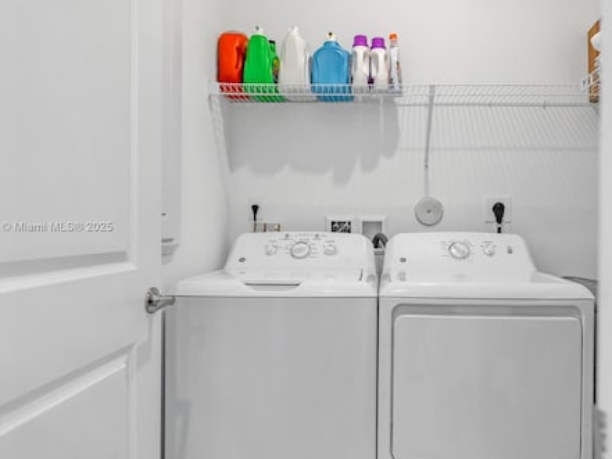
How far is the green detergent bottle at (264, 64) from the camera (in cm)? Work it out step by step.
Opposite edges: (256, 27), (264, 102)
Physical size ≈ 29.4 cm
Size in pixels = √((264 - 256)² + (102 - 27)²) = 75 px
Focal length ≈ 500 px
Depth = focal length × physical size / size in pixels = 500 × 29.4 / 75 = 196.0 cm
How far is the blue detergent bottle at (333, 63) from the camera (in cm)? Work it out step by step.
Opposite edges: (330, 32), (331, 102)
Physical size ≈ 27.2 cm
Size in pixels = √((331 - 330)² + (102 - 32)²) = 70 px
Depth = focal length × physical size / size in pixels = 500 × 27.2 / 70 = 194.3 cm
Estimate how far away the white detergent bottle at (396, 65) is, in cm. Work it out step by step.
Opposite edges: (393, 32), (396, 91)
Physical size ≈ 23.6 cm
Size in pixels = √((396 - 393)² + (91 - 32)²) = 59 px
Depth = focal length × physical size / size in pixels = 500 × 23.6 / 59 = 200.0 cm
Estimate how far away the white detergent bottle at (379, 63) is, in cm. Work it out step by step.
Opposite edges: (378, 36), (379, 89)
Physical size ≈ 21.0 cm
Size in pixels = √((379 - 378)² + (89 - 36)²) = 53 px
Depth = focal length × physical size / size in pixels = 500 × 21.0 / 53 = 198.1 cm
